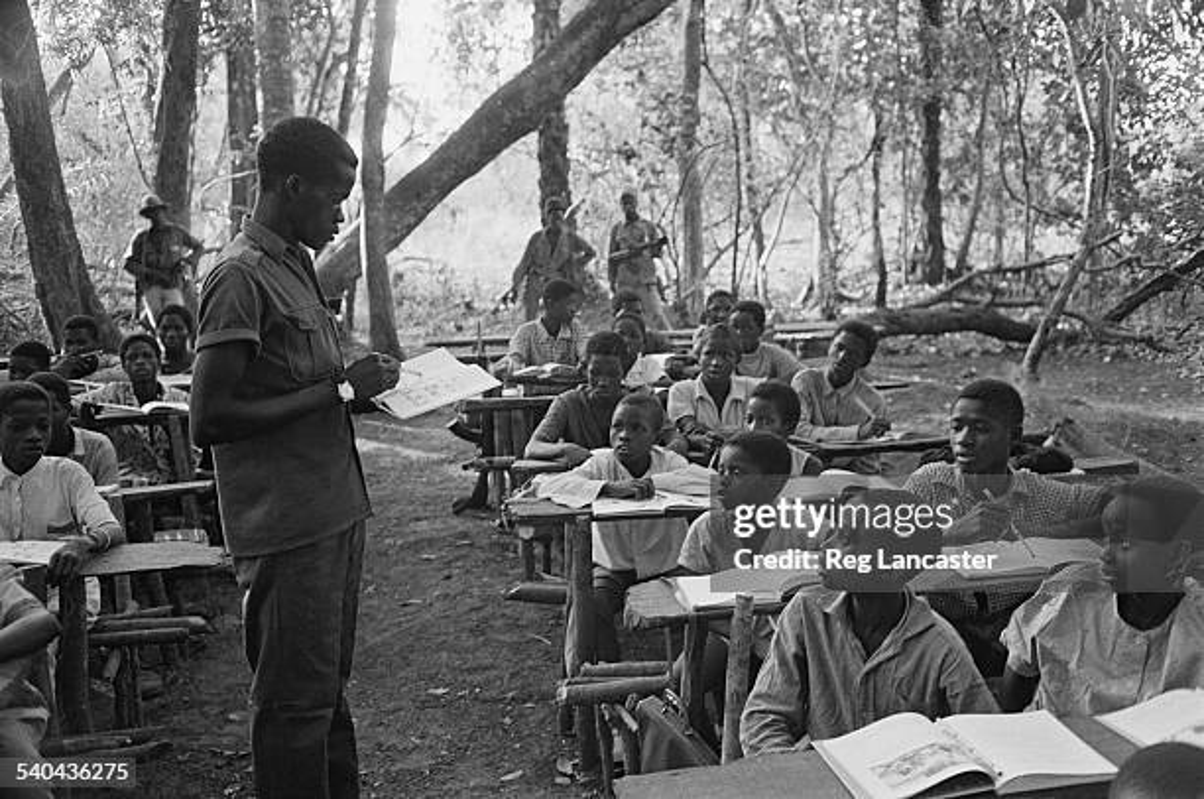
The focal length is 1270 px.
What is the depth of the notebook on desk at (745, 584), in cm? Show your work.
Edge pixels: (674, 595), (820, 579)
Real size ≈ 38.3 cm
Apparent size = √((820 − 674)² + (595 − 579)²) = 147 px
Depth = focal length × real size / apparent size = 1270 × 38.3 / 147 = 330.9 cm
